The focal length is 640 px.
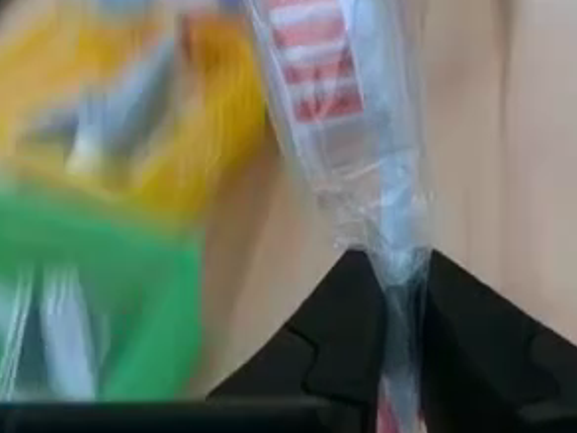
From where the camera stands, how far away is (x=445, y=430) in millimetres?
81

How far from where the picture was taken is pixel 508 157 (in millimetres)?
305

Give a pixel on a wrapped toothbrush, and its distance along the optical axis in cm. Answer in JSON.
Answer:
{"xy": [342, 66], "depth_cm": 12.3}

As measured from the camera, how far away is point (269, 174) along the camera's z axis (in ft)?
1.091

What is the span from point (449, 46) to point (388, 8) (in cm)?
26.6

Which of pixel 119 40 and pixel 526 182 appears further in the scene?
pixel 119 40

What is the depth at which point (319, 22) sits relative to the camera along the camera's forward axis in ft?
0.407

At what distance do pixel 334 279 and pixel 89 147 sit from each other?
0.251m

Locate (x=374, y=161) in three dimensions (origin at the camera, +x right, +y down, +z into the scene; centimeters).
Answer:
(1.7, -1.1, 12.3)

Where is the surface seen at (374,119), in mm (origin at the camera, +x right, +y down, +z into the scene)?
(17, -19, 123)

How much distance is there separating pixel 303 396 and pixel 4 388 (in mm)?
230

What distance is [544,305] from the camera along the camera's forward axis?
25.3 centimetres

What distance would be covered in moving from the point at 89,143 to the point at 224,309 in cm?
10.7

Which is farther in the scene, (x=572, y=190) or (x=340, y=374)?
(x=572, y=190)

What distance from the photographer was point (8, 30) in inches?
19.32

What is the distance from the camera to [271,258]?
29.9 cm

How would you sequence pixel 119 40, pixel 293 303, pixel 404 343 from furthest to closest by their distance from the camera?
1. pixel 119 40
2. pixel 293 303
3. pixel 404 343

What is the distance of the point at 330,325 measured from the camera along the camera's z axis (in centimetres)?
7.7
